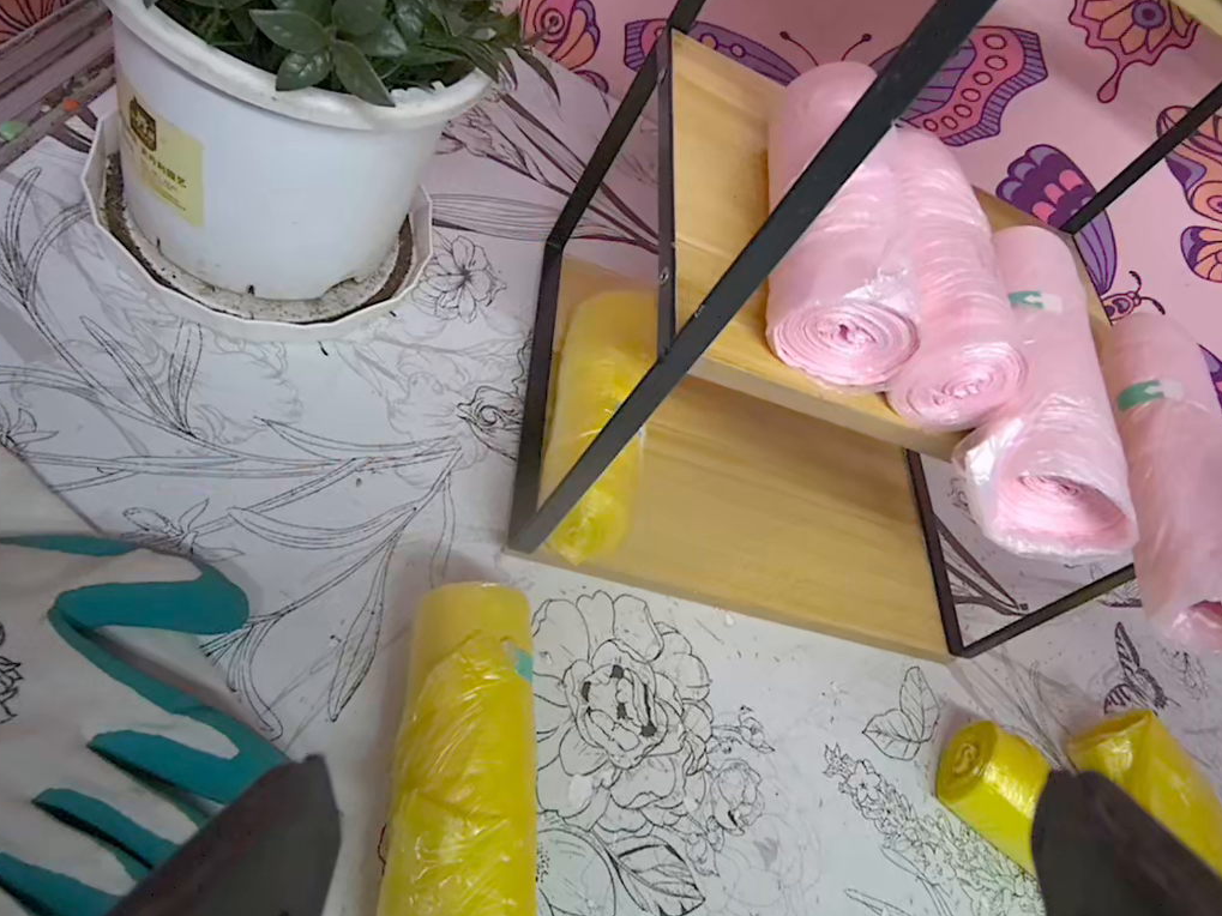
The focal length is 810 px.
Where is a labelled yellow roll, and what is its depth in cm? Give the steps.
Position in the image: (989, 767)
Edges: (973, 829), (1034, 749)
Span in the image = √((1034 − 973)² + (829 − 749)²) = 101 px
Actual span ≈ 5.1 cm
Distance from the camera = focal length × actual span / span in the image = 810 × 5.1 / 101 = 40.9 cm
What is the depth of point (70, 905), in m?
0.239
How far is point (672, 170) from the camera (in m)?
0.343
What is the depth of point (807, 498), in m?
0.509
